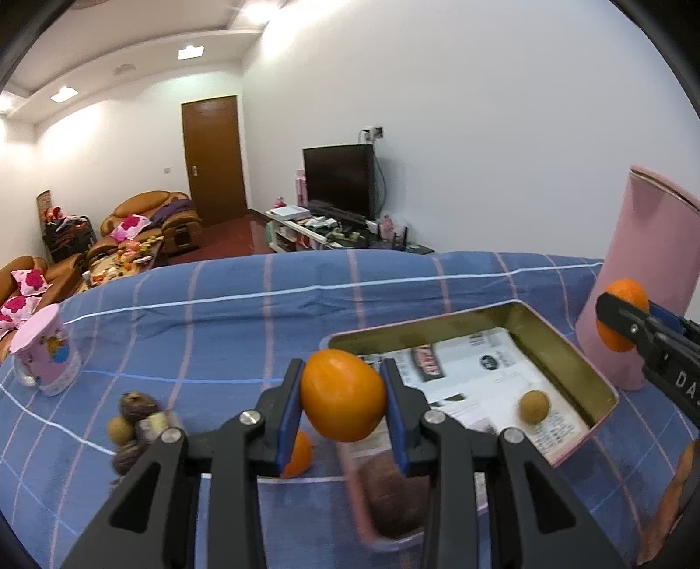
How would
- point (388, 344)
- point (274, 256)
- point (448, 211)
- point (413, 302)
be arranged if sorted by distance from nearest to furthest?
point (388, 344) < point (413, 302) < point (274, 256) < point (448, 211)

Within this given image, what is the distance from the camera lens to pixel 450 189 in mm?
1133

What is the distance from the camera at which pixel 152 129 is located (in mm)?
2585

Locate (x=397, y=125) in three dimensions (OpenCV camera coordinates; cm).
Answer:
(30.9, -96.1, 123.8)

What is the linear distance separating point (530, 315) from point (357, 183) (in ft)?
4.73

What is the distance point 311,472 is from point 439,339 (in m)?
0.16

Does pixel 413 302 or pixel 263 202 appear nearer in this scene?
pixel 413 302

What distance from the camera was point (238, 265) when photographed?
0.922 feet

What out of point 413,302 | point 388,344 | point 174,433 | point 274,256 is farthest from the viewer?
point 274,256

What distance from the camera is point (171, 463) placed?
0.05 m

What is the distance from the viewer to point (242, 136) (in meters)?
3.46

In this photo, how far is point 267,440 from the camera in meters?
0.07

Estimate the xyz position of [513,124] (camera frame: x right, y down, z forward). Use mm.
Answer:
(682, -695, 734)

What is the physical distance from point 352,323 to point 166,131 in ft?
14.35

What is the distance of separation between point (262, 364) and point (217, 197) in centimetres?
427.5

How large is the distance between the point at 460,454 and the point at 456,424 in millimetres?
13

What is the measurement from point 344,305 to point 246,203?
438.8cm

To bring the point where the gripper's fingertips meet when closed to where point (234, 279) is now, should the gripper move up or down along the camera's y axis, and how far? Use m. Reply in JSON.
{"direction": "up", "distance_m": 0.057}

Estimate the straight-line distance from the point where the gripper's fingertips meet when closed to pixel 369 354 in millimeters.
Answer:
97

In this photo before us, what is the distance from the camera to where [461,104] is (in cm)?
87.9

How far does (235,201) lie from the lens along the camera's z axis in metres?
3.91

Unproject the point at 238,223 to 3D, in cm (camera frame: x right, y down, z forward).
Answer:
(-160.0, -117.4, 381.6)

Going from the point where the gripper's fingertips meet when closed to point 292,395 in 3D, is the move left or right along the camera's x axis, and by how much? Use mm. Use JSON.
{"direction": "left", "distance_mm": 18}

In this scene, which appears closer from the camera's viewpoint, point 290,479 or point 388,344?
point 290,479

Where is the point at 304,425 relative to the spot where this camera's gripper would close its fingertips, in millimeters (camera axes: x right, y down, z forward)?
(-28, 59, 52)

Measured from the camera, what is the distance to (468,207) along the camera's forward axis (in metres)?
1.08

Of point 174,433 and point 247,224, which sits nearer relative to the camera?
point 174,433
